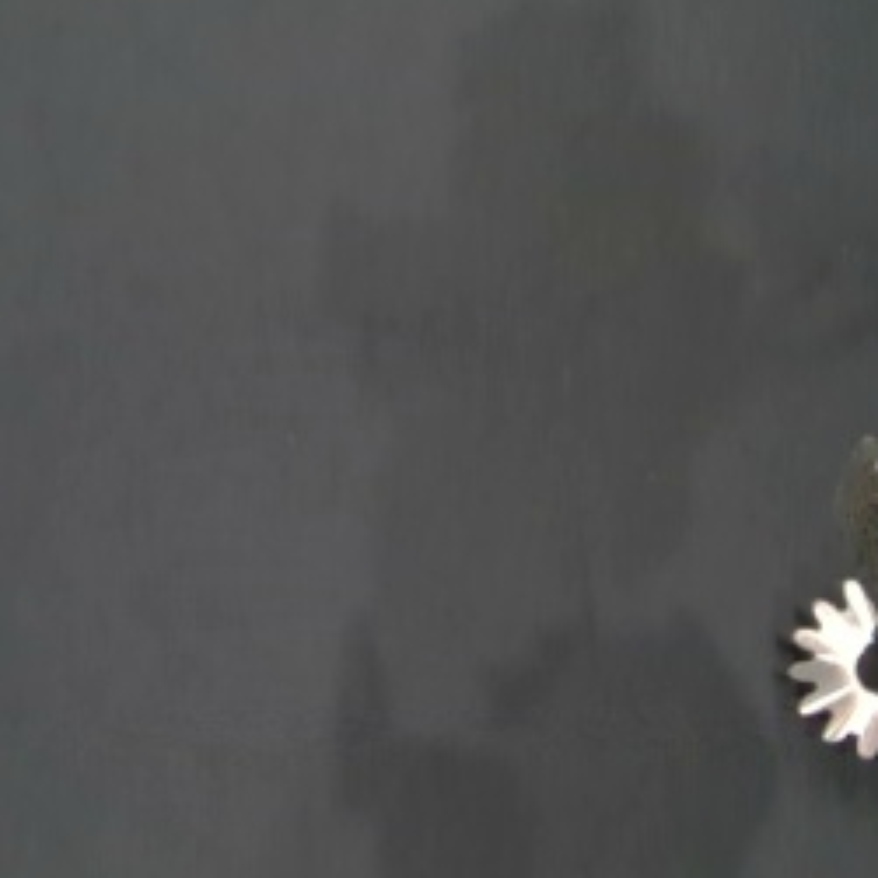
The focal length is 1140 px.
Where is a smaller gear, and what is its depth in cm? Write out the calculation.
Location: (872, 715)
Edges: (815, 607), (876, 752)
Apparent size = √((876 - 815)² + (752 - 607)²) = 157 px
Real size ≈ 4.4 cm
Depth = focal length × real size / apparent size = 1140 × 4.4 / 157 = 31.9 cm
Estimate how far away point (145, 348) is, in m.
0.411
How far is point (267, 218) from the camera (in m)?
0.404
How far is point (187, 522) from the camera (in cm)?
40.1
